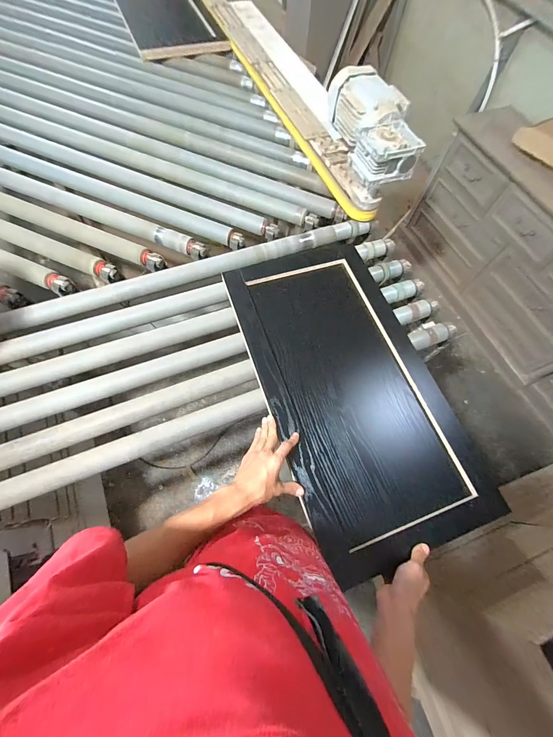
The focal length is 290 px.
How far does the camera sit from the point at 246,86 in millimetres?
1247

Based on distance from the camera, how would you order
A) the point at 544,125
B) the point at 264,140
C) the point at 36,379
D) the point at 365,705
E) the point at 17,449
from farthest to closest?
1. the point at 544,125
2. the point at 264,140
3. the point at 36,379
4. the point at 17,449
5. the point at 365,705

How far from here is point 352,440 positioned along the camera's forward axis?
648 millimetres

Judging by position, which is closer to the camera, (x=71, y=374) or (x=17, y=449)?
(x=17, y=449)

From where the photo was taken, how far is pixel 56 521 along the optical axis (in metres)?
0.884

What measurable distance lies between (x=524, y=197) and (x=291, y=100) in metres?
1.203

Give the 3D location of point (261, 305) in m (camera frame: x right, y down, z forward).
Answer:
(-0.039, -0.166, 0.769)

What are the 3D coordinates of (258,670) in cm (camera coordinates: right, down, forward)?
(-1.1, 19.4, 18.8)

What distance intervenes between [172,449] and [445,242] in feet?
6.984

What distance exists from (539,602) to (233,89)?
182.1cm

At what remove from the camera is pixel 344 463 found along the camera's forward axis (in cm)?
62.6

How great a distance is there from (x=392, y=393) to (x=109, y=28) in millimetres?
1902

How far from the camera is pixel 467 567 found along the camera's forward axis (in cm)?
74.9

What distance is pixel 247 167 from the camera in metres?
1.092

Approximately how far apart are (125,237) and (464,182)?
71.10 inches

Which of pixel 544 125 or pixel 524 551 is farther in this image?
pixel 544 125

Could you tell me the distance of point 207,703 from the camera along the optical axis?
16.5 cm

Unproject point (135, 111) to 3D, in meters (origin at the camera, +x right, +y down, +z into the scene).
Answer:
(-0.557, -1.013, 1.155)

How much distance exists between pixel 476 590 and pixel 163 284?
1.126 metres

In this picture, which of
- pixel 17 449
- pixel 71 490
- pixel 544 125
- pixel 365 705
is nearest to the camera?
pixel 365 705

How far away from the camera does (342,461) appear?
0.627 m

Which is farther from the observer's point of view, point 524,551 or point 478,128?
point 478,128

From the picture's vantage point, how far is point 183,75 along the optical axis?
3.983ft
